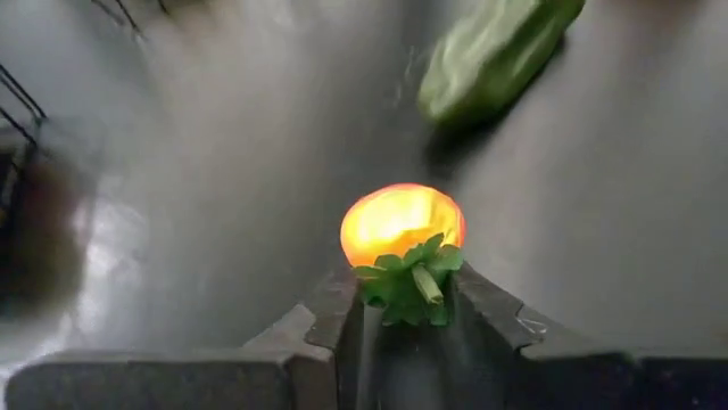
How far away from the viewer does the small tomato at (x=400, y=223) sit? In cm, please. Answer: 9.1
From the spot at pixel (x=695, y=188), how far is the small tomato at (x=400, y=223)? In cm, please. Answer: 12.6
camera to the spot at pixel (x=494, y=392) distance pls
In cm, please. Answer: 6.6
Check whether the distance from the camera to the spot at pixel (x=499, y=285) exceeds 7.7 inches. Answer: Nope
